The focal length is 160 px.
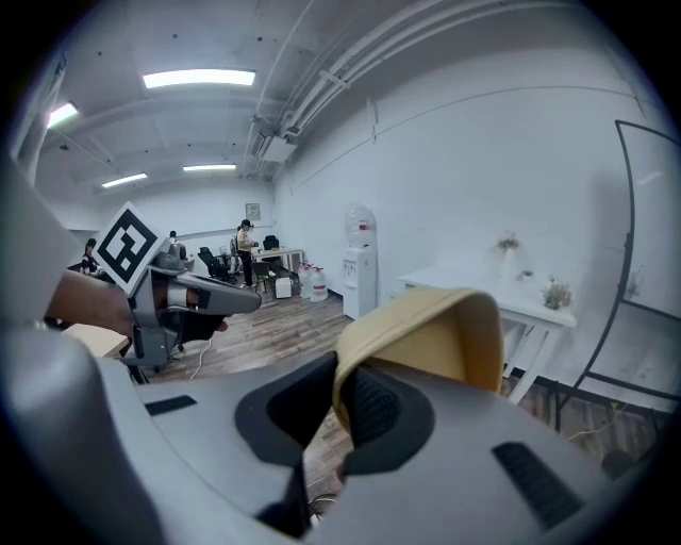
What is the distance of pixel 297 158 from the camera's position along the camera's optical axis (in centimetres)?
305.5

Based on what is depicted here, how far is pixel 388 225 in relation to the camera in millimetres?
1633

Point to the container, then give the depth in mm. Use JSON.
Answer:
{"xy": [432, 339], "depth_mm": 124}

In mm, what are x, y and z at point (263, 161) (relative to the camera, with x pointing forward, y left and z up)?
(3355, 2063, 2845)

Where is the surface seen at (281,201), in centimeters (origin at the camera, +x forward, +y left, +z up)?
(416.0, 177.8, 201.1)

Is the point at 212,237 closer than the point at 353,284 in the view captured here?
No

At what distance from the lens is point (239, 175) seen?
3.831 meters

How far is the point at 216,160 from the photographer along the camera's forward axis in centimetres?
289.9

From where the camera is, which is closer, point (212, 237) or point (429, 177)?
point (429, 177)

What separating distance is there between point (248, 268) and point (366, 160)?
311.7cm

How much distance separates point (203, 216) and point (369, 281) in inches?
195.77

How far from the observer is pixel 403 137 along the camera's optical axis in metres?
1.254

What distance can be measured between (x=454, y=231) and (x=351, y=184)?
1.415m

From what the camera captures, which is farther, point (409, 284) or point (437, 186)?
point (437, 186)

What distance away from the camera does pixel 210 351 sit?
1.257m

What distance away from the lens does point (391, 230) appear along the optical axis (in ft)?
5.331

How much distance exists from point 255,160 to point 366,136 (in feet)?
10.692

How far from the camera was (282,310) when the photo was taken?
7.378 feet
